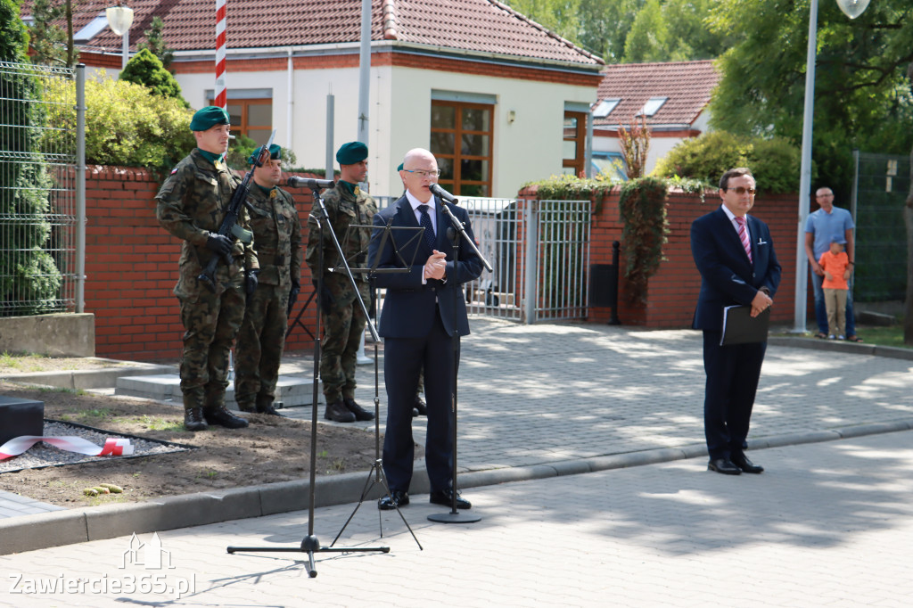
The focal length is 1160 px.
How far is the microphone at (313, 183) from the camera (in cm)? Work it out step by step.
Opposite edges: (287, 181), (334, 186)
True size parallel to the image plane ≈ 23.9 cm
Apparent size = √((334 − 287)² + (186 − 181)²) = 47 px
Distance from the camera = focal length × true size ÷ apparent size = 1160 × 23.9 ÷ 47 = 589.9 cm
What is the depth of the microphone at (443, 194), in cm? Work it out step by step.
Opposite edges: (429, 185), (457, 204)
True size parallel to the image plane ≈ 18.8 cm
Apparent size = √((457 − 429)² + (204 − 185)²) = 34 px
Distance from the camera = focal length × true size ÷ apparent size = 1160 × 18.8 ÷ 34 = 641.4 cm
